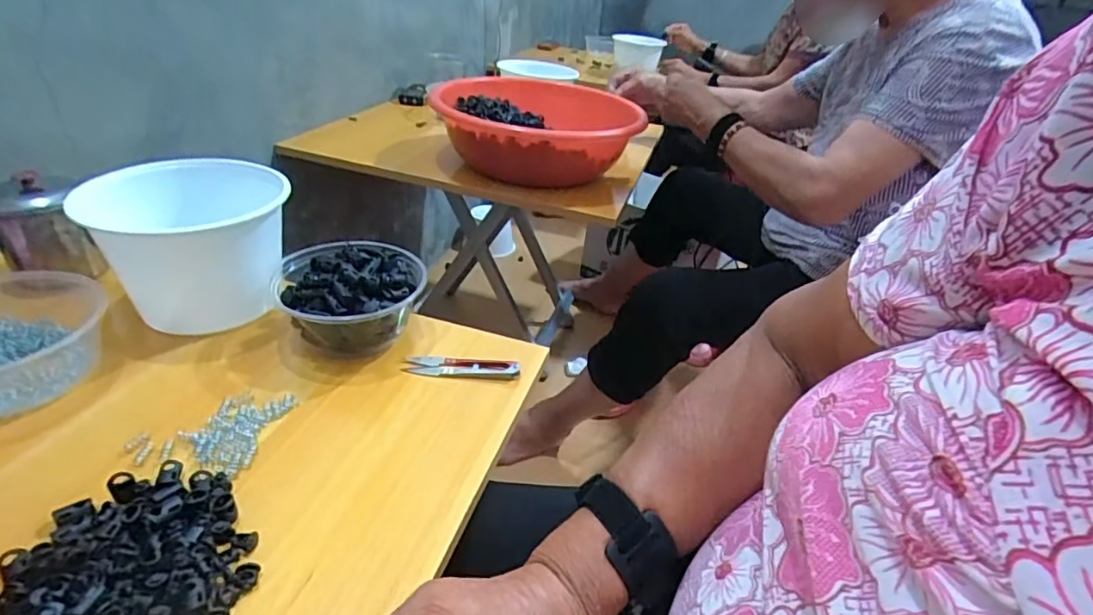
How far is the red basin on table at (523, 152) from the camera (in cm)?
95.3
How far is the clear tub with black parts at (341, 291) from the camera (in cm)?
51.6
